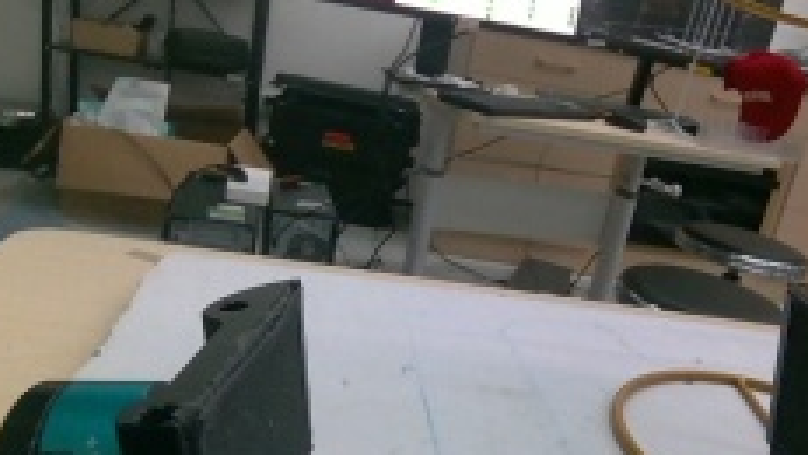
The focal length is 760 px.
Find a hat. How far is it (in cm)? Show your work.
Position in the image: (764, 75)
Endpoints: (766, 54), (766, 141)
Span in the image = 141 - 54 = 87 px
True span ≈ 19.4 cm
Depth = focal length * true span / span in the image = 760 * 19.4 / 87 = 169.5 cm
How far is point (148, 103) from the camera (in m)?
2.44
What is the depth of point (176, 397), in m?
0.07
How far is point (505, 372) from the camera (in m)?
0.37
